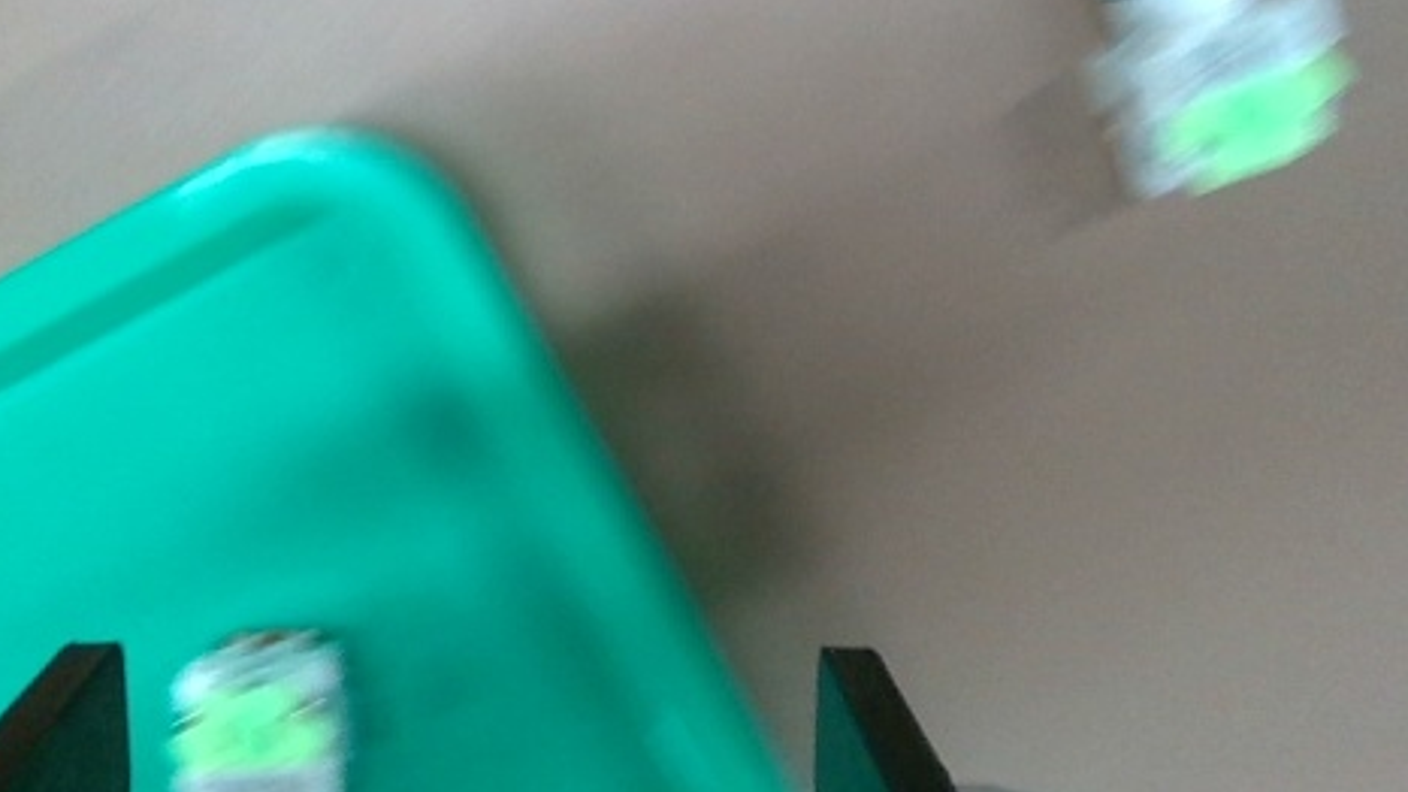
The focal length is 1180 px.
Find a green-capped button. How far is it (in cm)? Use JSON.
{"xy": [264, 757], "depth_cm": 28.6}
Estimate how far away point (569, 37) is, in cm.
27.8
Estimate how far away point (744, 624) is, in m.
0.314
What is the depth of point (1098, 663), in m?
0.318
